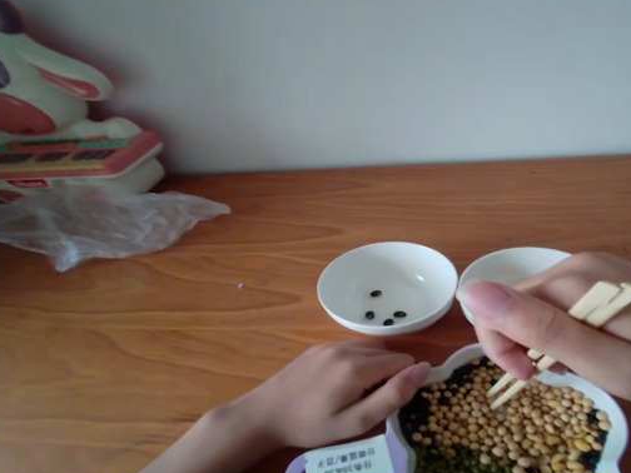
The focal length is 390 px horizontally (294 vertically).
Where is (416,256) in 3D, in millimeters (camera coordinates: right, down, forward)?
(87, 23, 323)

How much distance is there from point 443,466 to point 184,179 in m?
0.62

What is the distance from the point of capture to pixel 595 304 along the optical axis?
10.6cm

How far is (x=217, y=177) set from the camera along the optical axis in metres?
0.66

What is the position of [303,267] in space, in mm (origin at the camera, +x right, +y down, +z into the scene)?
(-11, 47, 435)

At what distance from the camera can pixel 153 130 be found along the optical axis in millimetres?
604

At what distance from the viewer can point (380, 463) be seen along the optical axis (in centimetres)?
21.2

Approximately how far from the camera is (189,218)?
527mm

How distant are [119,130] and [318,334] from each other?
458 millimetres

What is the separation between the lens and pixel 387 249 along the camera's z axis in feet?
1.10

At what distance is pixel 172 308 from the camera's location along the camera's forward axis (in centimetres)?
43.3

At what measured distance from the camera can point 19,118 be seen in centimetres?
58.0

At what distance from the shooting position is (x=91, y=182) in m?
0.59

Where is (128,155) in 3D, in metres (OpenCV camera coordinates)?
(-0.228, -0.132, 0.567)
